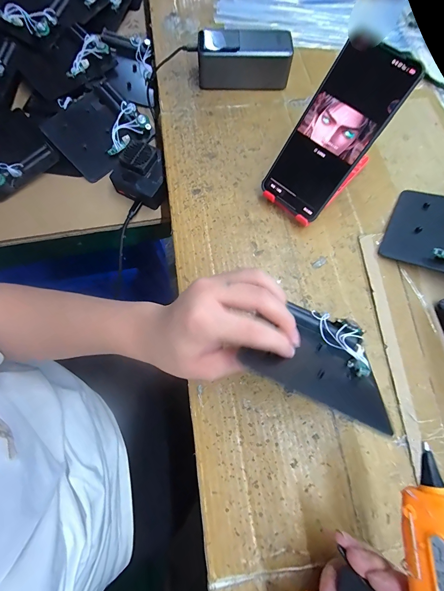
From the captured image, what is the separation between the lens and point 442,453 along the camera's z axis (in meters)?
0.265

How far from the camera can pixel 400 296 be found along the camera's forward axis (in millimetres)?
314

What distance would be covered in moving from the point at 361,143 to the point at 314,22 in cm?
34.0

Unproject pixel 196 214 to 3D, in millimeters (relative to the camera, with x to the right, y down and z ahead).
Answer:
(-32, -100, 353)

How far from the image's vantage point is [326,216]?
35.3 cm

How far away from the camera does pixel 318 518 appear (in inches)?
9.86

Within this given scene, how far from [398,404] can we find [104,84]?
1.909 feet

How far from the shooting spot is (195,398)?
28.2 centimetres

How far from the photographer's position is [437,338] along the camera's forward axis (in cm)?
29.9

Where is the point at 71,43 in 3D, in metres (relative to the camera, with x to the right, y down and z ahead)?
(-0.258, -0.433, 0.493)

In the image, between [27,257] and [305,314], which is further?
[27,257]

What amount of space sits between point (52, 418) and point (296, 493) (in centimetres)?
26.8

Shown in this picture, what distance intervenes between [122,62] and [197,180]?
12.03 inches

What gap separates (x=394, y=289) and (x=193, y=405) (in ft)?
0.821

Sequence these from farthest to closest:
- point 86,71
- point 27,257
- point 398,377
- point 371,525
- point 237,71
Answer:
1. point 27,257
2. point 86,71
3. point 237,71
4. point 398,377
5. point 371,525

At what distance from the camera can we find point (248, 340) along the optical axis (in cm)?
19.9

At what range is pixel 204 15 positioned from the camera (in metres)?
0.481

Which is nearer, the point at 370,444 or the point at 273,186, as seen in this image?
the point at 370,444

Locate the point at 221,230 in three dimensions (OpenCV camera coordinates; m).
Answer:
(0.000, -0.078, 0.347)

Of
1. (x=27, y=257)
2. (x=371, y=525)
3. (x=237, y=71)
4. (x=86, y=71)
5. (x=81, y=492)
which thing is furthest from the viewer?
(x=27, y=257)

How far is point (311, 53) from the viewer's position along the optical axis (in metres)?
0.460

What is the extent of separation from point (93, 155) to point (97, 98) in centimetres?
9.5
